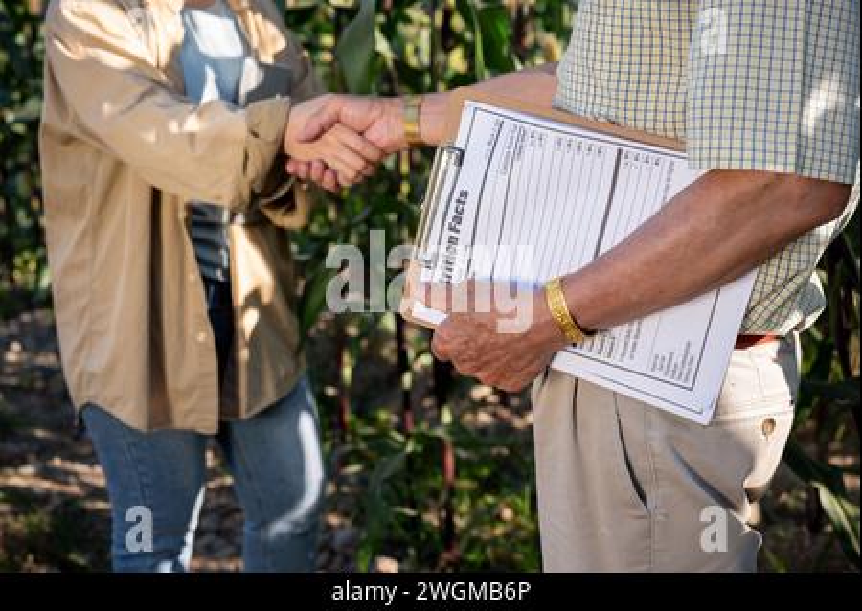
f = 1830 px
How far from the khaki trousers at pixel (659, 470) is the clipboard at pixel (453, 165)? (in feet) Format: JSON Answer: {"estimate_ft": 1.1}
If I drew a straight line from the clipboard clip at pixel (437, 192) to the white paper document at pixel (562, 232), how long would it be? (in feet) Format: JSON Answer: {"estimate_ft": 0.4}
